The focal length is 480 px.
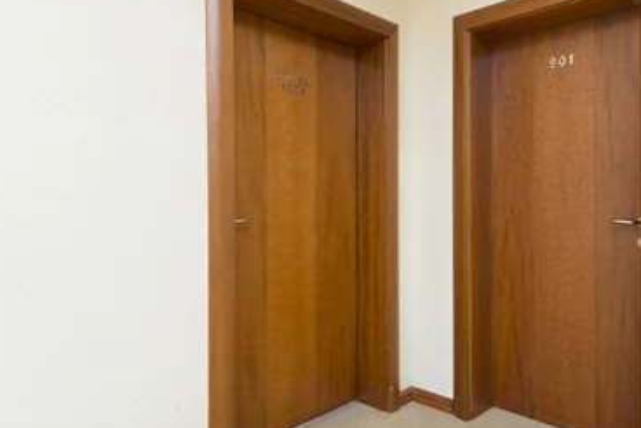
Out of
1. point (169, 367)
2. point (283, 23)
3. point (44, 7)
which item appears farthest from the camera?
point (283, 23)

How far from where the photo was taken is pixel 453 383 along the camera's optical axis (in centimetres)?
259

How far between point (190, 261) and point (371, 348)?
1.29m

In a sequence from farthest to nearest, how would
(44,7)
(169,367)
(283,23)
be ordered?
(283,23), (169,367), (44,7)

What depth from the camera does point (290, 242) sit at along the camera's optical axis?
2.53m

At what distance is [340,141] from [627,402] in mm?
1921

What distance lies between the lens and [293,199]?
8.30 feet

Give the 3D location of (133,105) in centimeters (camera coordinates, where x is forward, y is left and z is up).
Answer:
(178, 64, 39)

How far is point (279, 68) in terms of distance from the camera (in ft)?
7.97

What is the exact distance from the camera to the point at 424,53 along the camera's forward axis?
265 cm

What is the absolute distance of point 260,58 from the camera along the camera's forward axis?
2346mm

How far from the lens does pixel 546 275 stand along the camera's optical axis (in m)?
2.39

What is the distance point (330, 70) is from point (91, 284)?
1.59 metres

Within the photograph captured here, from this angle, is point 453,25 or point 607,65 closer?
point 607,65

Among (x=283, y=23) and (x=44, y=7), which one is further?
(x=283, y=23)

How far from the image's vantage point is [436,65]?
2.60 meters

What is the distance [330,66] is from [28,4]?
143cm

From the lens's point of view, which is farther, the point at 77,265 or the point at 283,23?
the point at 283,23

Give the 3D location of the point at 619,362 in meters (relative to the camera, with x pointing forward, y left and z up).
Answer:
(2.13, -1.39, -0.70)

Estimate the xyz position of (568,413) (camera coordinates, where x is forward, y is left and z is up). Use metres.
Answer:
(2.33, -1.24, -1.00)

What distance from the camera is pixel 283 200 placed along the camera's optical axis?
249 centimetres

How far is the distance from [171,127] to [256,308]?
974 mm

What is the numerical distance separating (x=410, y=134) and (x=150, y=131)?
145 centimetres
